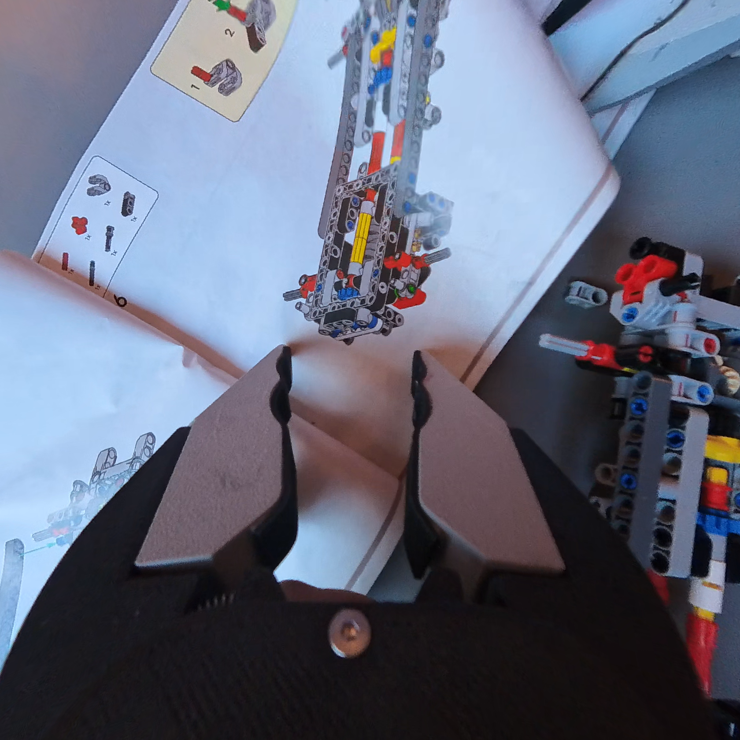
**In three-dimensional space, how far apart are the brick model at <685, 420> and the open white paper instruction booklet at <456, 154>? Give it in metres.**
About 0.134 m, straight-line.

**Out of pixel <249, 14> and the brick model at <685, 420>, which is closer in?**
I'd say the brick model at <685, 420>.

**Camera distance of the open white paper instruction booklet at <456, 154>? Give it in metres.**
Close to 0.162 m.

**What's farther from the viewpoint: pixel <599, 129> or pixel <633, 561>?**
Pixel <599, 129> lies farther out.

**What's the depth to pixel <225, 419>? Give it in metres.**
Roughly 0.092 m.

**Guess how far pixel <259, 149> is from the lens. Give it in metres.**
0.155 m or so.

